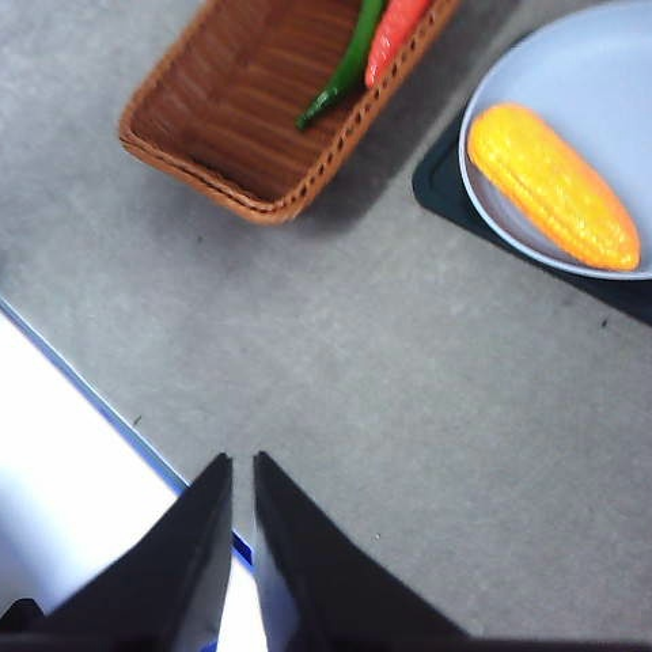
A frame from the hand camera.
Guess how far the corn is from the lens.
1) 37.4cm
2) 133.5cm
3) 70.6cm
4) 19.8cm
1
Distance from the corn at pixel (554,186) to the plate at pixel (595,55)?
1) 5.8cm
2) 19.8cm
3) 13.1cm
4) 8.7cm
3
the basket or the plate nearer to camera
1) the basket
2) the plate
2
